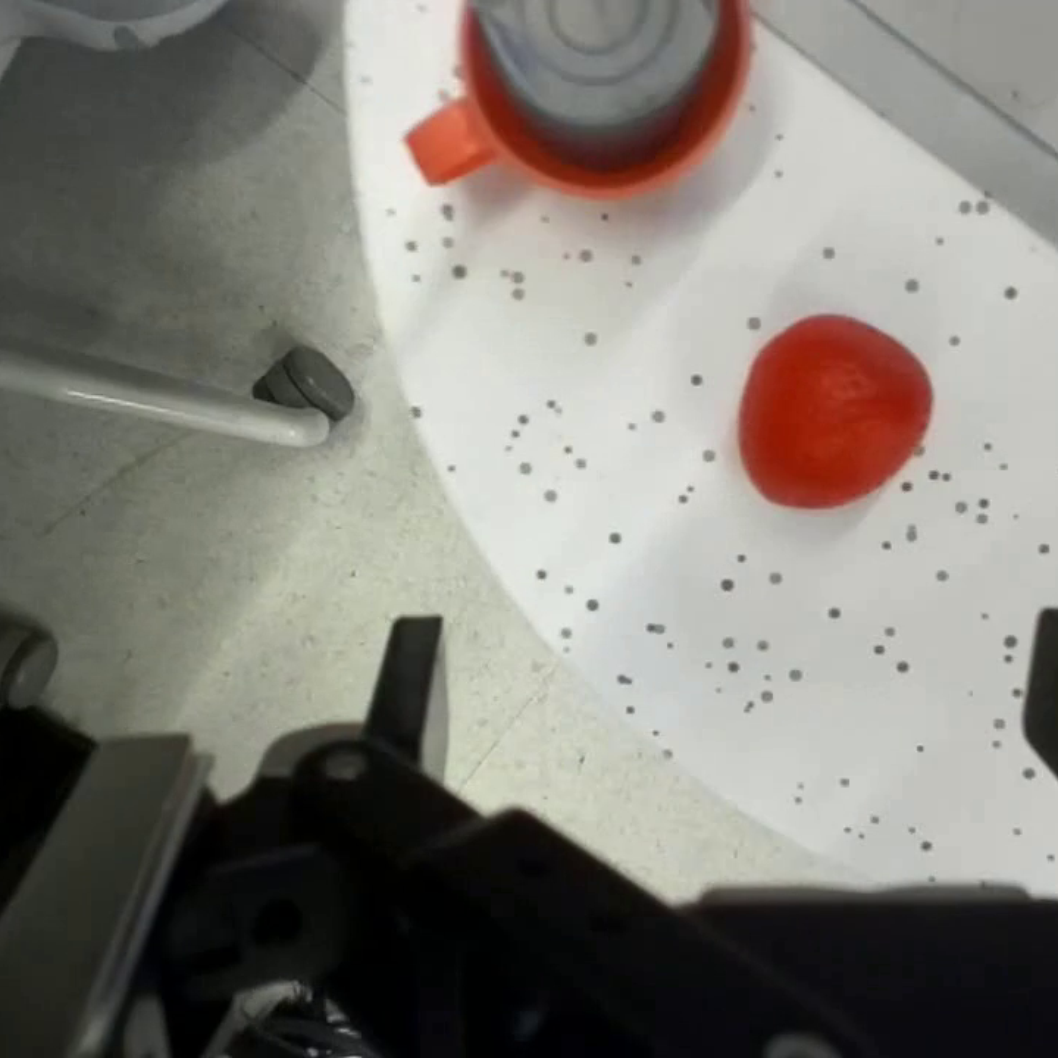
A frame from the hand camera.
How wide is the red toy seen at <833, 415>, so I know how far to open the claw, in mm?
42 mm

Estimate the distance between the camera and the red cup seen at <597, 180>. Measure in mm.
220 mm

